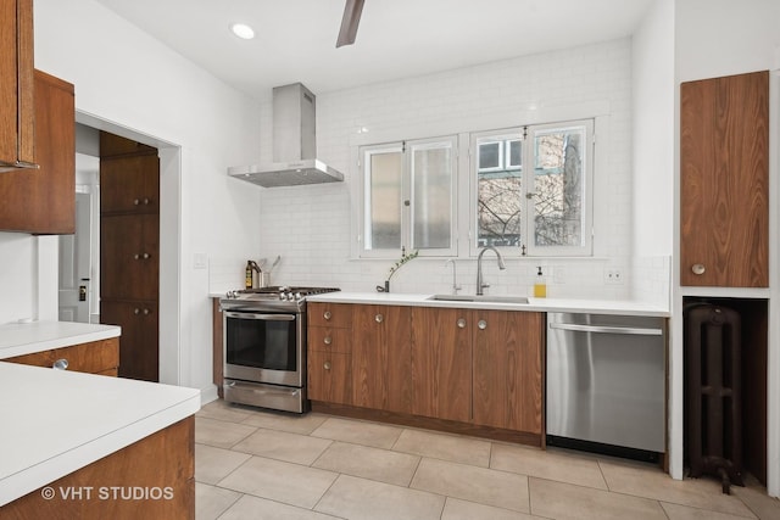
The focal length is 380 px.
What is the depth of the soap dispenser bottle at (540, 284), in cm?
299.2
